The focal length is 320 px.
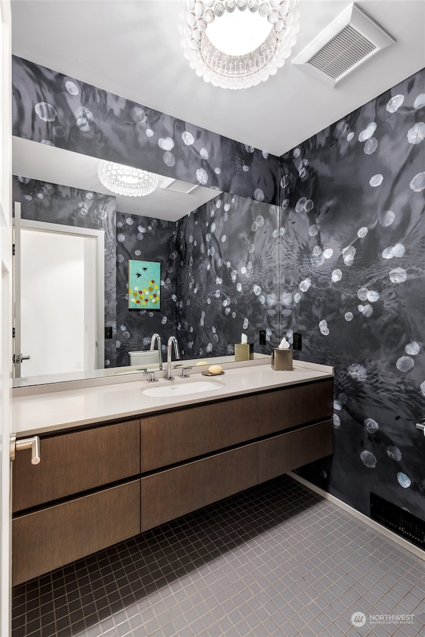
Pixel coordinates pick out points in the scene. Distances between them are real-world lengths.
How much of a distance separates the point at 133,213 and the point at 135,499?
59.3 inches

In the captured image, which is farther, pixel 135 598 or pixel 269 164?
pixel 269 164

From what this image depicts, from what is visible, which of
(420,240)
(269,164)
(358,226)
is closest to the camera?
(420,240)

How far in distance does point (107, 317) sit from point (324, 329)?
1.41 meters

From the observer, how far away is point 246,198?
2379 mm

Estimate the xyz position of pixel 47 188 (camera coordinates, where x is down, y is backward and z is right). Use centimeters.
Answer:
(-66, -163, -84)

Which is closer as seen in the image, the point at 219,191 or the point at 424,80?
the point at 424,80

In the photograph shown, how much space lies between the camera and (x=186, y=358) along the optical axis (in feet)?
6.98

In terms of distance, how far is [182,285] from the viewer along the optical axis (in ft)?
6.83

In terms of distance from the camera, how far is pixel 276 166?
99.9 inches

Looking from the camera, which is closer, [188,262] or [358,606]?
[358,606]

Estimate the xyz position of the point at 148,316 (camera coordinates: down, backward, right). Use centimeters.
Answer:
(-1, -197, -39)

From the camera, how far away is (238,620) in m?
1.34

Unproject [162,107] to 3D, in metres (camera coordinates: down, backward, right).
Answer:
(-1.25, -1.92, -0.30)

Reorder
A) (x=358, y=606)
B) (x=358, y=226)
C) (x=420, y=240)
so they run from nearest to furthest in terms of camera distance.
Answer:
(x=358, y=606)
(x=420, y=240)
(x=358, y=226)

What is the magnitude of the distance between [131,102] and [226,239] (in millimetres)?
996

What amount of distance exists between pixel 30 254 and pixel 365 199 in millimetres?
1884

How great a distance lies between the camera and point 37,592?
1.44m

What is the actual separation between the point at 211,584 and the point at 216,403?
0.82 meters

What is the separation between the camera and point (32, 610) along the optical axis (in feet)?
4.43

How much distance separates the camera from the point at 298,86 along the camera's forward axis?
175 centimetres

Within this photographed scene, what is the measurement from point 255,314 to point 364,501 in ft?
4.54

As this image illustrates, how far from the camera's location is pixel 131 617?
4.40 ft
